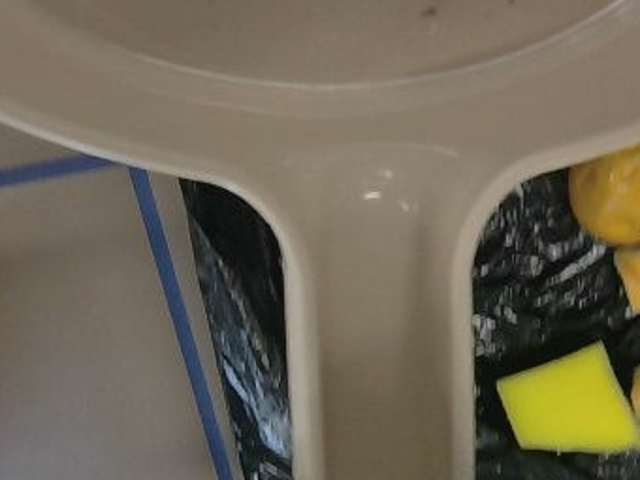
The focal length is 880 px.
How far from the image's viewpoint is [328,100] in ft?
0.64

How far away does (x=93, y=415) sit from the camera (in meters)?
0.55

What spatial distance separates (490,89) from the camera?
191 mm

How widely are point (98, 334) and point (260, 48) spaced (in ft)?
1.20

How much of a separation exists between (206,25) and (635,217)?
270 millimetres

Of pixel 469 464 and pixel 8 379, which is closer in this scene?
pixel 469 464

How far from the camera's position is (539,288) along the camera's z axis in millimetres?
432

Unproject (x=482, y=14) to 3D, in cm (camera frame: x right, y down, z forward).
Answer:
(3.5, -4.9, 19.7)

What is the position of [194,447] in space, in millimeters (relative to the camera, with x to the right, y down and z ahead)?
(-79, 131, 549)

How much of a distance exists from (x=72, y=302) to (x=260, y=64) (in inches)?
14.09

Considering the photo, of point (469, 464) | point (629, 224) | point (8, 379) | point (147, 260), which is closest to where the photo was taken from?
point (469, 464)

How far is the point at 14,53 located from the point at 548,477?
14.21 inches

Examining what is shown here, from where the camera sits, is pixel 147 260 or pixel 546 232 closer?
pixel 546 232

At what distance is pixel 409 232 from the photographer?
149 mm

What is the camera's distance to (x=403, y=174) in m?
0.15

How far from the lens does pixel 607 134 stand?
153 millimetres

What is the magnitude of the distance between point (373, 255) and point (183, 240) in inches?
14.30

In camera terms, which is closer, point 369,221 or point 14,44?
point 369,221

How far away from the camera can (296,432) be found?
14.4cm

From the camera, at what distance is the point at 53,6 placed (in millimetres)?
190

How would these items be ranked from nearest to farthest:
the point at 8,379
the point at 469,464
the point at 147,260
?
1. the point at 469,464
2. the point at 147,260
3. the point at 8,379

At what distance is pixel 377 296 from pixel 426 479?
0.105ft

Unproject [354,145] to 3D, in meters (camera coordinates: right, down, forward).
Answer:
(0.006, -0.016, 0.157)
